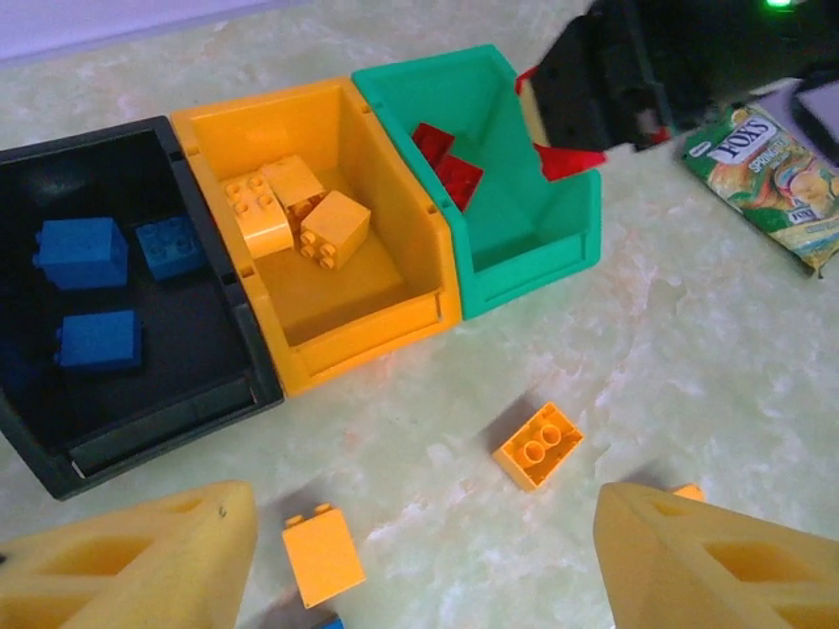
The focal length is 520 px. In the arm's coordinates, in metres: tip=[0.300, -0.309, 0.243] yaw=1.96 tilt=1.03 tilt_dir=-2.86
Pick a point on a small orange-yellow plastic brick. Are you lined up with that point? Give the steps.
Small orange-yellow plastic brick: pixel (336, 228)
Spot straight below the gripper: (356, 553)
Offset right in the image ≈ -0.029 m
Offset up in the image ≈ 0.197 m
Image right, in the arm's axes = (cos(yaw), sin(yaw)) = (cos(1.96), sin(1.96)) = (-0.379, 0.925)
Image up, in the arm's axes = (-sin(yaw), cos(yaw)) = (-0.925, -0.379)
Move = offset right × image right + offset up × image up = -0.029 × (-0.379, 0.925) + 0.197 × (-0.925, -0.379) = (-0.171, -0.101) m
Goal = tip + move = (0.300, -0.309) + (-0.171, -0.101) = (0.129, -0.410) m
Length of the move = √((-0.171)² + (-0.101)²) = 0.199 m
Lined up (within 0.02 m)? 0.199 ≥ 0.02, so no
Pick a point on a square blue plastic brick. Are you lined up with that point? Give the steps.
Square blue plastic brick: pixel (83, 254)
Spot straight below the gripper: (356, 553)
Offset right in the image ≈ -0.176 m
Offset up in the image ≈ 0.156 m
Image right, in the arm's axes = (cos(yaw), sin(yaw)) = (cos(1.96), sin(1.96)) = (-0.379, 0.925)
Image up, in the arm's axes = (-sin(yaw), cos(yaw)) = (-0.925, -0.379)
Move = offset right × image right + offset up × image up = -0.176 × (-0.379, 0.925) + 0.156 × (-0.925, -0.379) = (-0.078, -0.222) m
Goal = tip + move = (0.300, -0.309) + (-0.078, -0.222) = (0.222, -0.531) m
Length of the move = √((-0.078)² + (-0.222)²) = 0.235 m
Lined up (within 0.02 m)? 0.235 ≥ 0.02, so no
